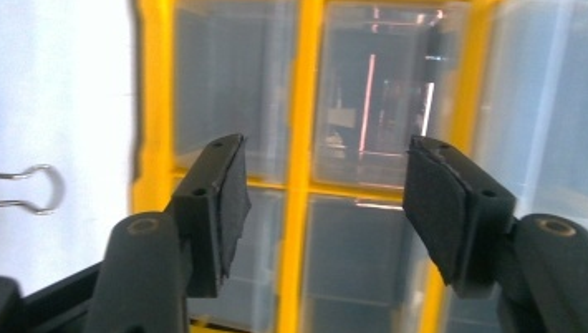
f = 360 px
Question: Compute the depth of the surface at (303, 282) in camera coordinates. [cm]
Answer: Around 25.2 cm.

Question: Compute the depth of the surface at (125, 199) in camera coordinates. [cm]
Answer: Around 24.5 cm.

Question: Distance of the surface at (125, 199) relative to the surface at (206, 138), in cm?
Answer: Around 6.9 cm.

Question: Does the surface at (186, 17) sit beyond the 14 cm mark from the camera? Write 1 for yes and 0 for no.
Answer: 1

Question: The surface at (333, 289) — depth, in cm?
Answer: Around 25.0 cm.

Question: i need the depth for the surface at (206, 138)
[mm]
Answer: Around 241 mm.

